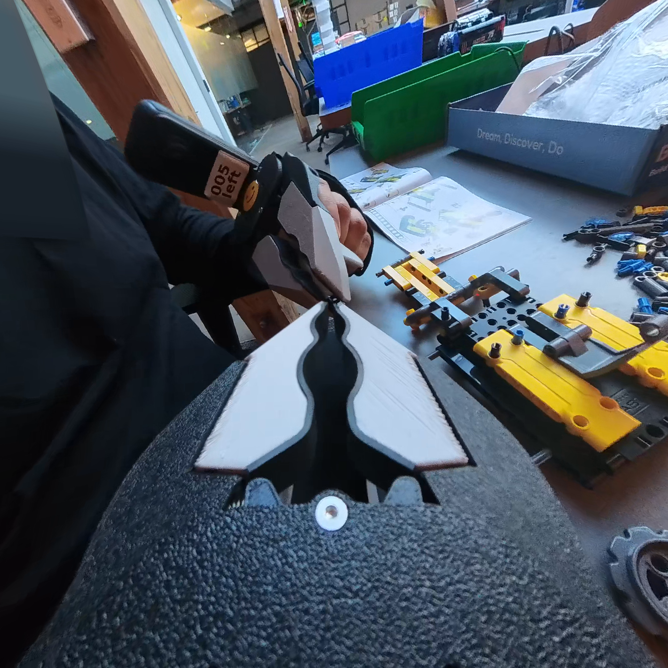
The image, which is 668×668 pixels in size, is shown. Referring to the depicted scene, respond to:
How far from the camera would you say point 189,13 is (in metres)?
4.265

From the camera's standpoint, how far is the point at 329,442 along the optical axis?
0.191 metres

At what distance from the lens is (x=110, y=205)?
26.0 centimetres

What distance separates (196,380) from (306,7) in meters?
6.770

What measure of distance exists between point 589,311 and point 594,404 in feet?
0.210

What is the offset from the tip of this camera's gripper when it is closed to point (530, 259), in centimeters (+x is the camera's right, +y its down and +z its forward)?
(18.1, -5.5, 10.6)

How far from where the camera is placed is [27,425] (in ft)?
0.522

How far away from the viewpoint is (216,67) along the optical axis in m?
4.453

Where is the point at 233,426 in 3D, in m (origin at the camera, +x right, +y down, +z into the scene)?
(-0.026, 0.024, 0.072)

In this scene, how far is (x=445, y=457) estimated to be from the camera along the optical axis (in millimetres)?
66

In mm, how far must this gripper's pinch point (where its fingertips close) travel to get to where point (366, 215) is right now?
290

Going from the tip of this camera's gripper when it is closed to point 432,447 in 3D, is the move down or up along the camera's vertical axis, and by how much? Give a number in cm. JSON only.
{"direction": "down", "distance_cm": 4.1}

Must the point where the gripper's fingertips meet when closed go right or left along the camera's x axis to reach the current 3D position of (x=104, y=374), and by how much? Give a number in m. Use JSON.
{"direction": "left", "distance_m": 0.162}

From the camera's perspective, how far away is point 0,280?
0.167 metres

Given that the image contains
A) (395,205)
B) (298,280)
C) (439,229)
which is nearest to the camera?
(298,280)

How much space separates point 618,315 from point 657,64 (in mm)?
293

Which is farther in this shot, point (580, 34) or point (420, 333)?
point (580, 34)

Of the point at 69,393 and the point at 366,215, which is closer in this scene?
the point at 69,393

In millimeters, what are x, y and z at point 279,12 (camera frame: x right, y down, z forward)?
(-726, -4310, 3760)

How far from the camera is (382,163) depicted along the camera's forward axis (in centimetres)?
55.7

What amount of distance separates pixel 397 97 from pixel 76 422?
0.637 m

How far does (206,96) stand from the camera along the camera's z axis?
3.830 m

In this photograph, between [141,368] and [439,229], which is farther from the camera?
[439,229]

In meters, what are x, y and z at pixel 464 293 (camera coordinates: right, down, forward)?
(0.107, -0.034, 0.231)

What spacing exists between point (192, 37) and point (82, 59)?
539.9 centimetres

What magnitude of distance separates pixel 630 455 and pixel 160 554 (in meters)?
0.175

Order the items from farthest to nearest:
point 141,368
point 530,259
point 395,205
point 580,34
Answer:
point 580,34 → point 395,205 → point 530,259 → point 141,368
